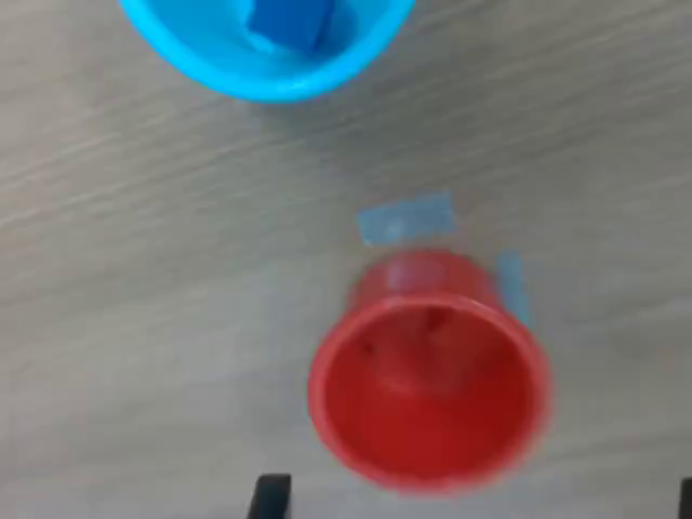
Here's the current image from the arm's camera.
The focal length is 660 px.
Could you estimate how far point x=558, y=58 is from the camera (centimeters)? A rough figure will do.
around 27cm

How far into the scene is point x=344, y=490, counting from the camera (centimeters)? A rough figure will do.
around 38cm

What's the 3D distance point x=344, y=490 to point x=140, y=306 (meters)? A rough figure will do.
around 0.16m

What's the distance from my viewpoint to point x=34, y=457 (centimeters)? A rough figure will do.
around 39cm

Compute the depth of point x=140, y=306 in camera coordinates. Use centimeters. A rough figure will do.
around 34cm

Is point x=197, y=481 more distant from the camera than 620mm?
no

